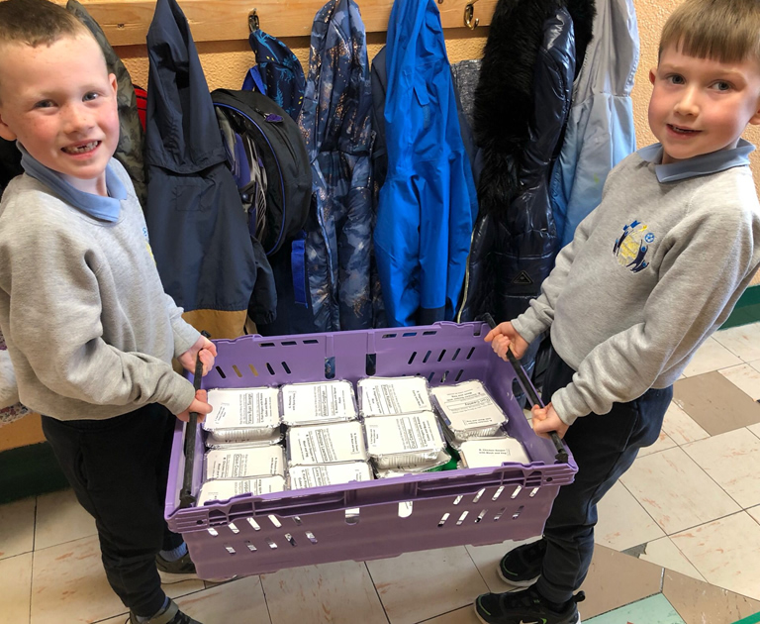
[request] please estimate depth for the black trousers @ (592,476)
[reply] approx. 137 centimetres
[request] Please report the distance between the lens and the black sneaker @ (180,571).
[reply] approx. 170 centimetres
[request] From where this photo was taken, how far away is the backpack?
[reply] approx. 161 centimetres
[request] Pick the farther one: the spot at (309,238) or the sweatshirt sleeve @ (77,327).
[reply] the spot at (309,238)
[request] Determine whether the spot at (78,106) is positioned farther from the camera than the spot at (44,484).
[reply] no
